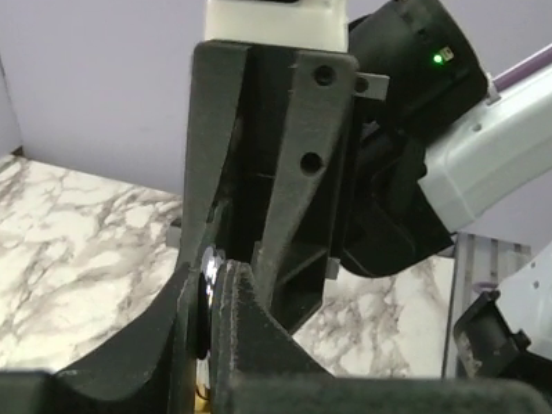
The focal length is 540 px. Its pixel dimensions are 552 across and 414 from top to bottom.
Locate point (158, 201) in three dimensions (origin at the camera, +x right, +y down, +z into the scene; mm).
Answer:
(-177, -8, 807)

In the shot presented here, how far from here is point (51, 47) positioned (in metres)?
0.81

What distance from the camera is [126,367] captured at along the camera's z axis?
0.08m

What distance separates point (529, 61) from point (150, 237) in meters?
0.54

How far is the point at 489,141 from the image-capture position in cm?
30.5

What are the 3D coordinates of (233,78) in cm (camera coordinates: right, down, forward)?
(-1.6, -4.8, 20.2)

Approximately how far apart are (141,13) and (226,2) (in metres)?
0.58

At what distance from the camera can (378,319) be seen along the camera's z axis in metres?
0.63

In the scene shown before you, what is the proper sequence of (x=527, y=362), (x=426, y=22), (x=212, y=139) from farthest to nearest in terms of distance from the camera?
(x=527, y=362)
(x=426, y=22)
(x=212, y=139)

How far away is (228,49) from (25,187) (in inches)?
28.43

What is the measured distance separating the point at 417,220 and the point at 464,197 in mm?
30

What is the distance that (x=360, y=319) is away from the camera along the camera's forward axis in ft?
2.07

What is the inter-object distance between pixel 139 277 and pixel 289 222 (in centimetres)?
52.0

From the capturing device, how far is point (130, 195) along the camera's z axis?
0.81m

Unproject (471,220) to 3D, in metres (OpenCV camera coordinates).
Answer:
(0.114, 0.008, 0.328)

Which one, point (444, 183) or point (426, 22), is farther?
point (444, 183)

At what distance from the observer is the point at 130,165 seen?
885 millimetres

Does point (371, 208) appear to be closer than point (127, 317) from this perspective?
Yes

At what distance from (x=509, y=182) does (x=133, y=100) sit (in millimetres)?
625

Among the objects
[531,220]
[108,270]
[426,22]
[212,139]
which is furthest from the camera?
[531,220]

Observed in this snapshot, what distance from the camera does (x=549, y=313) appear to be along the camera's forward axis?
39.7 cm

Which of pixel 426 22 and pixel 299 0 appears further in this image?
pixel 426 22

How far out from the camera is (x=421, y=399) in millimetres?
33
